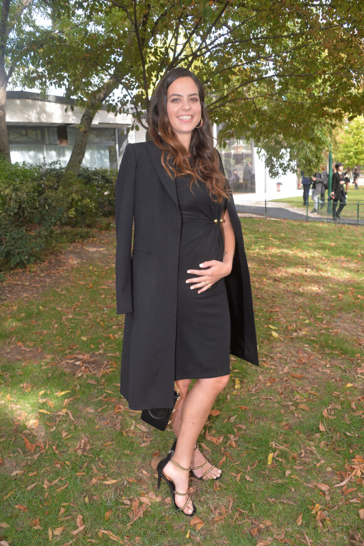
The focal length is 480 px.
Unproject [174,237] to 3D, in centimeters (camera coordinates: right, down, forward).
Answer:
(-4, -20, 273)

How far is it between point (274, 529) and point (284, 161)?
64.3 feet

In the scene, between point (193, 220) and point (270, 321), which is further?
point (270, 321)

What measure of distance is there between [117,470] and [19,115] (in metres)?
16.0

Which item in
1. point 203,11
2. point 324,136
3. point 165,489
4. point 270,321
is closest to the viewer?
point 165,489

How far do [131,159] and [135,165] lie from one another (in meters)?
0.04

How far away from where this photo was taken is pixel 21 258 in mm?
8500

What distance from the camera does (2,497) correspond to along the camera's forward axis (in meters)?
3.26

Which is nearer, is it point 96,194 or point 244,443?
point 244,443

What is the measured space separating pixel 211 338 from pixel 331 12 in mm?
5561

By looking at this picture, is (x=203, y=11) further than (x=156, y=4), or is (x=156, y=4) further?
(x=156, y=4)

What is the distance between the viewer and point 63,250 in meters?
10.0

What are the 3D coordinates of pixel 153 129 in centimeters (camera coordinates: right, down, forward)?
(-17, -87, 294)

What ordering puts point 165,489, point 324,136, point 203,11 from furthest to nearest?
point 324,136, point 203,11, point 165,489

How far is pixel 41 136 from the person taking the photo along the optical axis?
1953 cm

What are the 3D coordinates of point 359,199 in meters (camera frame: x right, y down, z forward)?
(11.05, -4.61, 30.19)

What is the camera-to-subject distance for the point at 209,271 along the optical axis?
2.84 m

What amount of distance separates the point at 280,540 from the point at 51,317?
4.60m

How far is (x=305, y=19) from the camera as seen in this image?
6812 millimetres

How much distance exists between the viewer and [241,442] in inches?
154

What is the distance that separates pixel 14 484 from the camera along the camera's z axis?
11.1 feet

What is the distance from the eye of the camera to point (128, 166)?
2.72 m

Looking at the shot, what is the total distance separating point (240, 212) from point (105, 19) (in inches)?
430
